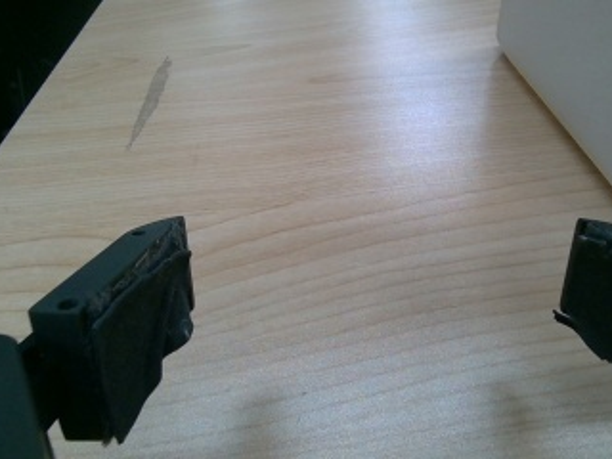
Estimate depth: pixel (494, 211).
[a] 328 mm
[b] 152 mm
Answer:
b
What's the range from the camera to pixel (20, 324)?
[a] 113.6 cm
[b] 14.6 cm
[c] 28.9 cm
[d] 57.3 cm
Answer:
b
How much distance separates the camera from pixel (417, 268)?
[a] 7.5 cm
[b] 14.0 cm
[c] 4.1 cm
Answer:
b
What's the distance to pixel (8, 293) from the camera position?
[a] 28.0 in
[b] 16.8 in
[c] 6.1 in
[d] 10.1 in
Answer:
c
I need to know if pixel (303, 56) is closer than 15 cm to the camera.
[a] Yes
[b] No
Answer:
b
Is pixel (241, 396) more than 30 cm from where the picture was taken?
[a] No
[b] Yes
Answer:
a
